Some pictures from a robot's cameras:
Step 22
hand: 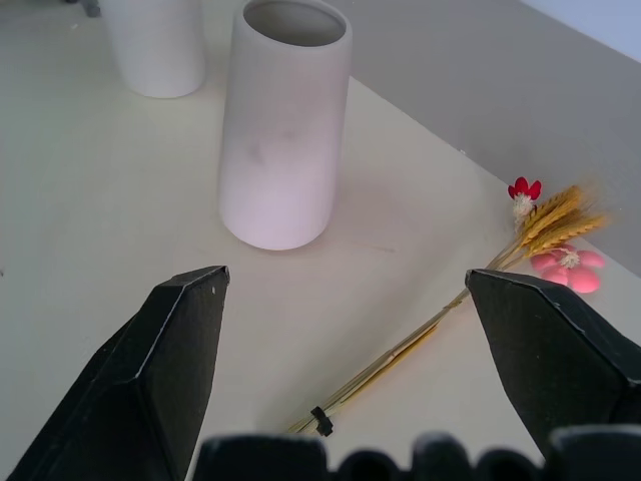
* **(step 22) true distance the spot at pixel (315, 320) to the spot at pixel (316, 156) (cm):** 10.2
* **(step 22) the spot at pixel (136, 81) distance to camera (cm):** 33.0
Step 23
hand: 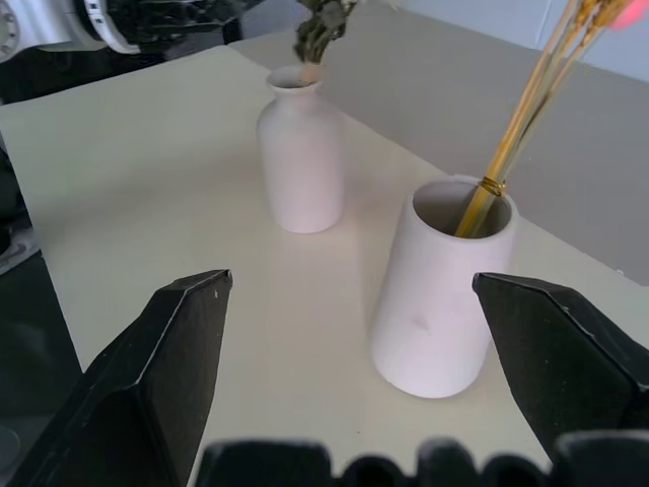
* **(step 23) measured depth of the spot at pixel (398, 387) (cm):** 26.9
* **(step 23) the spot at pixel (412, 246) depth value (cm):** 20.0
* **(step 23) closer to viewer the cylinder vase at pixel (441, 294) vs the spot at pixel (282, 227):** cylinder vase at pixel (441, 294)
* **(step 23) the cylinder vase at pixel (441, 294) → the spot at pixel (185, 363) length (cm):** 15.9
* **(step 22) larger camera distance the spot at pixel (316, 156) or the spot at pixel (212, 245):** spot at pixel (212, 245)
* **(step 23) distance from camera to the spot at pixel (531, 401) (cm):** 8.0
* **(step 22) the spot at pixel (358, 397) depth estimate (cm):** 22.8
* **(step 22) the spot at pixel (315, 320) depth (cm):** 25.2
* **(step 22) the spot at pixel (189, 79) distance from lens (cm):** 35.0
